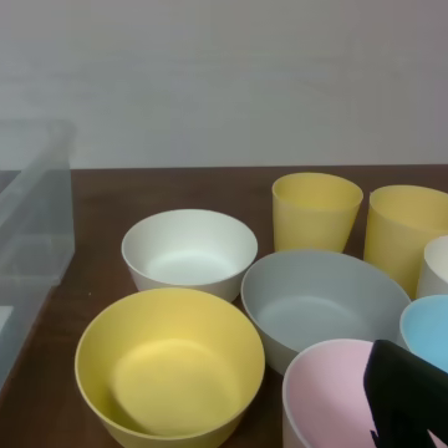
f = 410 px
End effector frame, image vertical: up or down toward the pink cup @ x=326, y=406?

down

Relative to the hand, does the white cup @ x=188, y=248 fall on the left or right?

right

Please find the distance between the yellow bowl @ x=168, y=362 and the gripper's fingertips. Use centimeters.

~21.5cm

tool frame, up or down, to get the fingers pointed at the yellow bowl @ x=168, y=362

down

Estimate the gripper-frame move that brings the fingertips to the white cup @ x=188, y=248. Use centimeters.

right by 2.0cm; down by 12.3cm; forward by 29.0cm

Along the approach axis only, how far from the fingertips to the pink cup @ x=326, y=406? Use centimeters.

~8.8cm

